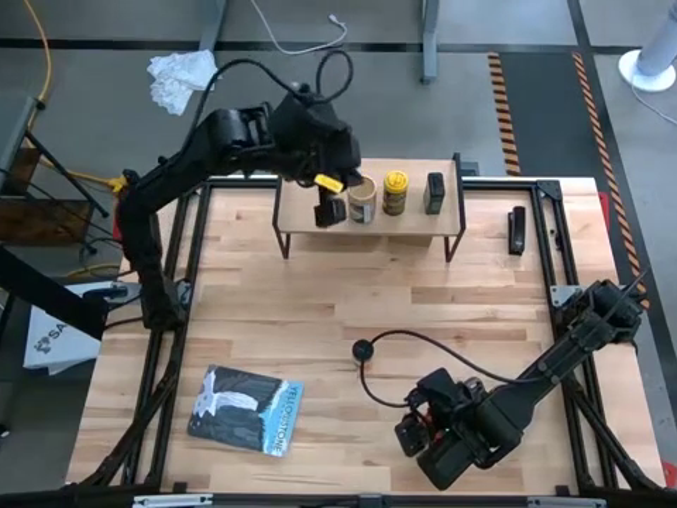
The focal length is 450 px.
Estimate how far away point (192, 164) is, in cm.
58.3
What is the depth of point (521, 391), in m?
0.605
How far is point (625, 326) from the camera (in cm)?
65.9
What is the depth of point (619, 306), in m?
0.654
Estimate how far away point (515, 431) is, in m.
0.589
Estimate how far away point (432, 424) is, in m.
0.751
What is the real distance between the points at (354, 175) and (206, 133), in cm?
26.6
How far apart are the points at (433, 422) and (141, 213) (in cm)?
56.0
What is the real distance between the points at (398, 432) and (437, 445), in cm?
9.6
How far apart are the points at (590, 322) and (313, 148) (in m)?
0.456
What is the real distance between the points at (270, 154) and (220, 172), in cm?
7.3
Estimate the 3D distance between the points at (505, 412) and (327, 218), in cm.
36.7
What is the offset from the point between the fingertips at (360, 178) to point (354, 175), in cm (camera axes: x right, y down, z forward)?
-1.0, -0.3, -1.1
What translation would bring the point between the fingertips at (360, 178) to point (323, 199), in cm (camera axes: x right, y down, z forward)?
-5.6, 4.7, -8.9
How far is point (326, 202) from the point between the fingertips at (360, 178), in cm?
11.9
